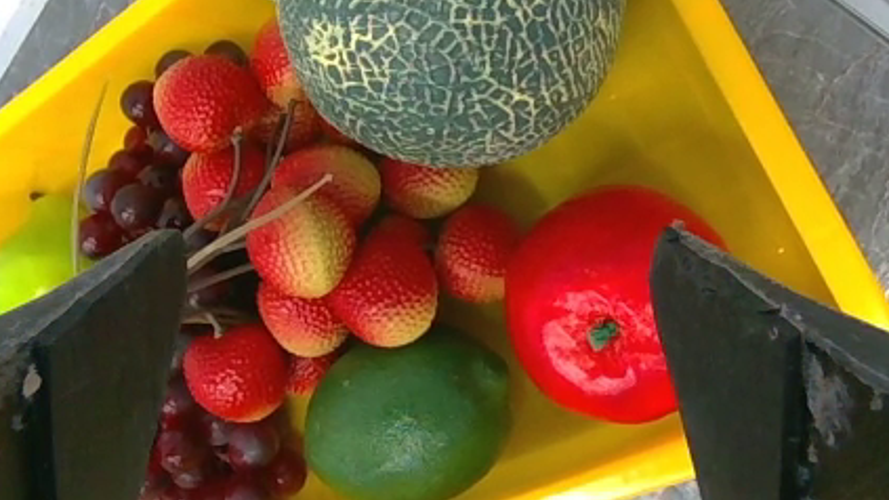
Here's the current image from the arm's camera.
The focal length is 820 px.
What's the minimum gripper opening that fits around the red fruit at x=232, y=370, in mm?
37

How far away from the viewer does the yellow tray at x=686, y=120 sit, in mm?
302

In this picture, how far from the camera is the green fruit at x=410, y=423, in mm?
282

